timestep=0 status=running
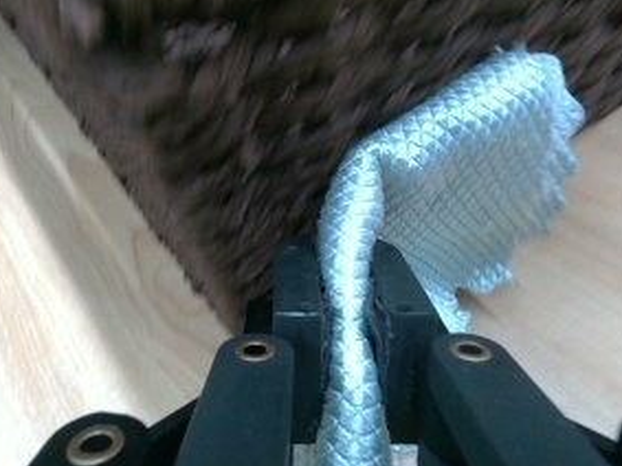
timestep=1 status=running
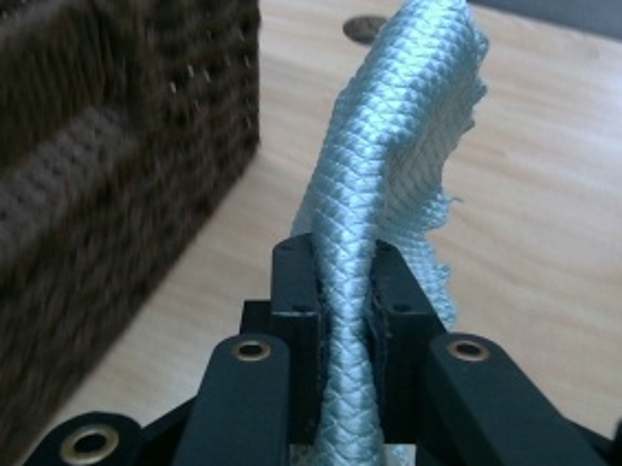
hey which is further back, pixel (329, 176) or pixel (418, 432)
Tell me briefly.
Pixel (329, 176) is more distant.
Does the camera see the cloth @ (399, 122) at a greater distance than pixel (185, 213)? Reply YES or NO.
NO
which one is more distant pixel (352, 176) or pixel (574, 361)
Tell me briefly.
The more distant is pixel (574, 361).
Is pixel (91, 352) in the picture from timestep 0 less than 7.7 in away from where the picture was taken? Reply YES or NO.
YES
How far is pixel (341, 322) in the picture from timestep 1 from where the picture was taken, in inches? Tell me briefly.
Around 4 in.
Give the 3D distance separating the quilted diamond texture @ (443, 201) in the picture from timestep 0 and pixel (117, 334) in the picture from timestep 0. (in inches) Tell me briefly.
Straight line: 4 in.
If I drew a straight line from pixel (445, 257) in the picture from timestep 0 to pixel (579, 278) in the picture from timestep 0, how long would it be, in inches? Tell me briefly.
About 2 in apart.
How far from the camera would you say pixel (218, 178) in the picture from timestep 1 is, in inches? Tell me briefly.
9 in from the camera.
